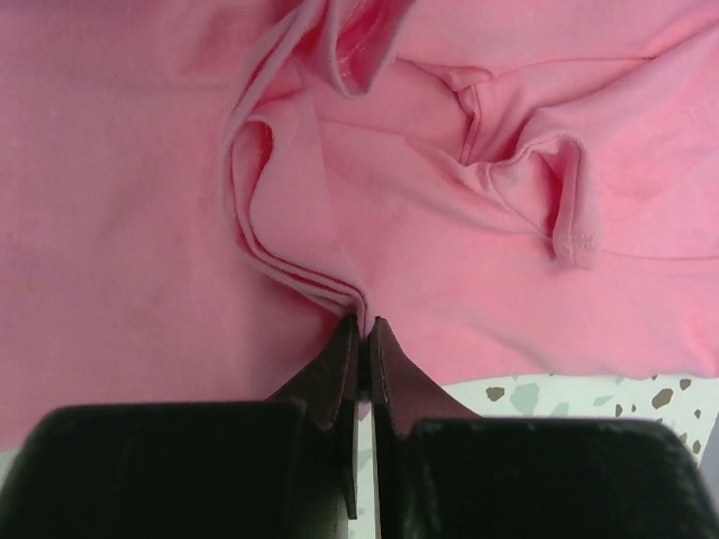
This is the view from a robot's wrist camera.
[request] Can you tell how far the spot at pixel [317, 136] is from the camera? (in inches)
[reply] 6.0 inches
[request] Distance of the spot at pixel [19, 434] from the lens? (in inches)
[reply] 6.0 inches
[request] Compute the depth of the spot at pixel [266, 241] in camera coordinates. (in inches)
[reply] 6.0 inches
